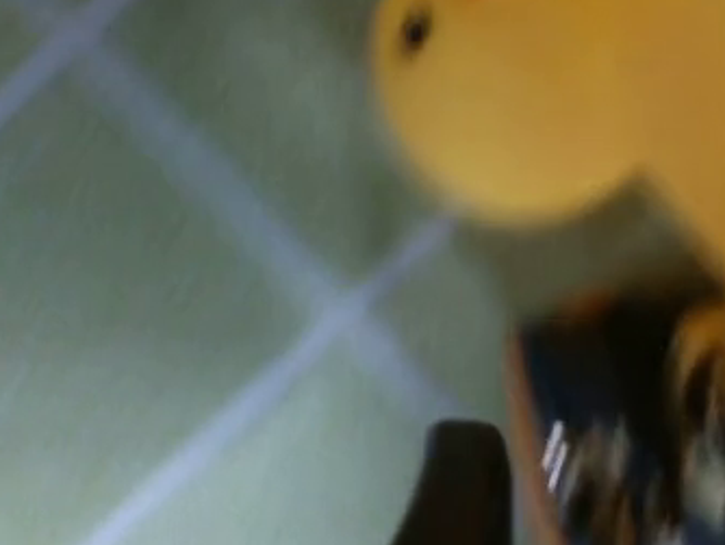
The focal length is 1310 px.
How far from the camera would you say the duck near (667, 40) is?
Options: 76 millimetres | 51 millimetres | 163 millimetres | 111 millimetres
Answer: 111 millimetres
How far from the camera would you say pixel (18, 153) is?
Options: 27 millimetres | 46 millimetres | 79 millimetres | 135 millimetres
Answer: 135 millimetres
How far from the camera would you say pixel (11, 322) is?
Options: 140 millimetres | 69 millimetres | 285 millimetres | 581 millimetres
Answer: 140 millimetres
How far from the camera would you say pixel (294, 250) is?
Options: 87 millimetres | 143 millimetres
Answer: 143 millimetres
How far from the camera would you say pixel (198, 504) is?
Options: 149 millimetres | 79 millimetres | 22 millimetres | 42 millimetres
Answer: 149 millimetres
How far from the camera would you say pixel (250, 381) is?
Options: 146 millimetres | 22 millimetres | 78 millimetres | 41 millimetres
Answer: 146 millimetres
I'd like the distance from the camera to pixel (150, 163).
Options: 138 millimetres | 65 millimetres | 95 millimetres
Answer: 138 millimetres
